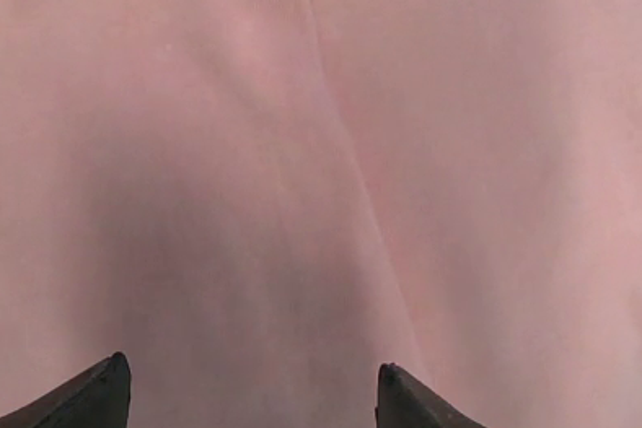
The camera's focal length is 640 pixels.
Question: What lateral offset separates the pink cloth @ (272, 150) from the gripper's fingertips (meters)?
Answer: right by 0.005 m

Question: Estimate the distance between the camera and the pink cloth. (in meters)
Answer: 0.152 m

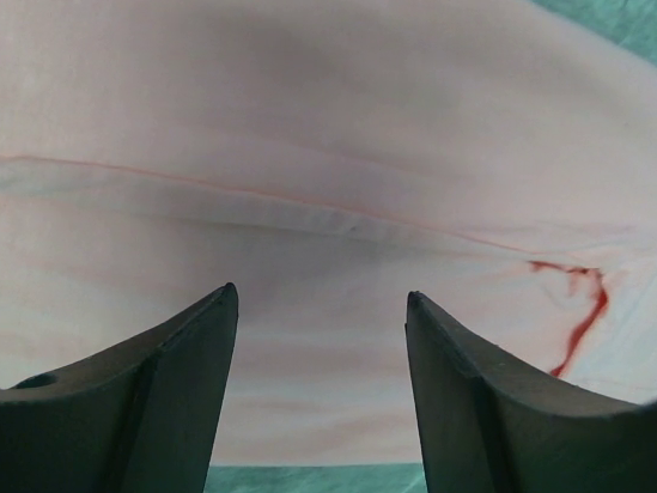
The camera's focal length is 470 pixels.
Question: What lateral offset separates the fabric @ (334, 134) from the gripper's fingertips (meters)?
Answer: right by 0.004 m

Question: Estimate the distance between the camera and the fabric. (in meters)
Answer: 0.163 m

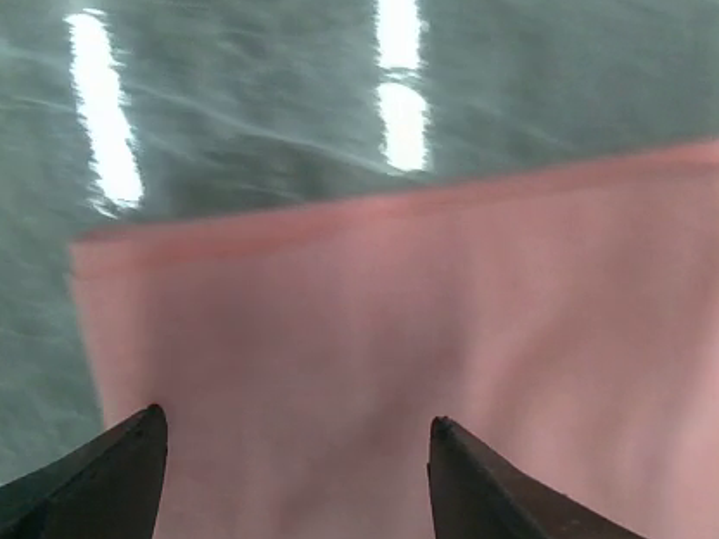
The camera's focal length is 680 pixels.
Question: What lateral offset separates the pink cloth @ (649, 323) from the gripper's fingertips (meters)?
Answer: right by 0.083 m

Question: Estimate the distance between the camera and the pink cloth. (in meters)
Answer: 0.159 m

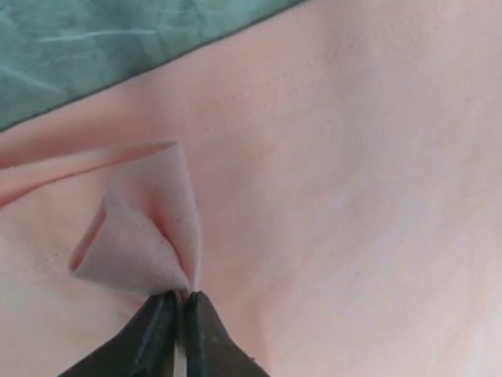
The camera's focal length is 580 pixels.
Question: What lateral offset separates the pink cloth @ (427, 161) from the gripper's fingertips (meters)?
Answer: right by 0.085 m

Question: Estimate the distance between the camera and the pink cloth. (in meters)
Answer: 0.205 m

